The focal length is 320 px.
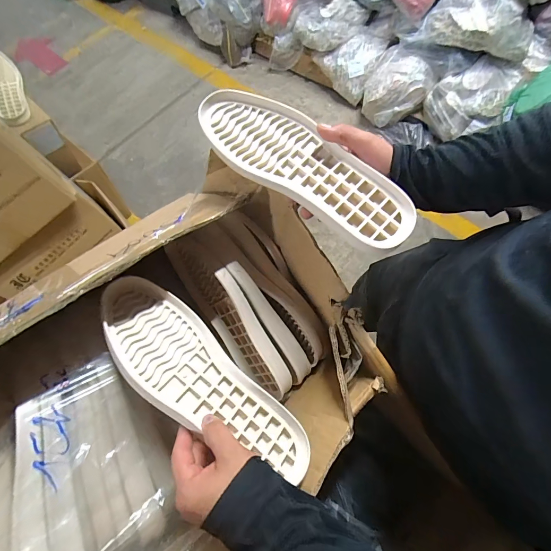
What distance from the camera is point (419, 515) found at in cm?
49.9

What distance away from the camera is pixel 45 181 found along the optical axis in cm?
70.8

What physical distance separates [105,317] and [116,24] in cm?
210.2

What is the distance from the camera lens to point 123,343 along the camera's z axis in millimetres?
356

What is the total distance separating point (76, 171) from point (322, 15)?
120.7cm

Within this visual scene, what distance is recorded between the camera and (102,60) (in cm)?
176.4

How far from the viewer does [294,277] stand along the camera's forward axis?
52.1 cm

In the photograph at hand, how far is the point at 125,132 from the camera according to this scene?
60.99 inches

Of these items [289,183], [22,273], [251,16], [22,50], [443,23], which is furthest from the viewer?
[22,50]

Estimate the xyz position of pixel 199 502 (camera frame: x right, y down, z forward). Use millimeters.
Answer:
(-64, 191, 268)

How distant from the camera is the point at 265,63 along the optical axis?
1.599m

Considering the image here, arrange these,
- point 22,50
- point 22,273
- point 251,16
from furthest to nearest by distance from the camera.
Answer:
1. point 22,50
2. point 251,16
3. point 22,273

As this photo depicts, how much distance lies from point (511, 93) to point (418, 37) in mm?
426

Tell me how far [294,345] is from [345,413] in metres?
0.147

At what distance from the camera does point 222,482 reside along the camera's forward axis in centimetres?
27.2

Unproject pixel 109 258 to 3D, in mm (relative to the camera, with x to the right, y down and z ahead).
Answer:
(-197, -20, 376)

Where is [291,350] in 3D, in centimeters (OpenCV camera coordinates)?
(2.5, 11.8, 50.2)

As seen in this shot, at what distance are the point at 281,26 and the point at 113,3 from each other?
1014 millimetres

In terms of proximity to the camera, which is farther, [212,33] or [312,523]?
[212,33]

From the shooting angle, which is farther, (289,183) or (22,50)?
(22,50)

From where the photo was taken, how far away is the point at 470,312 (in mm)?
269

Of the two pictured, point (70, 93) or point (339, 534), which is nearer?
point (339, 534)

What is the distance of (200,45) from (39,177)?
55.69 inches
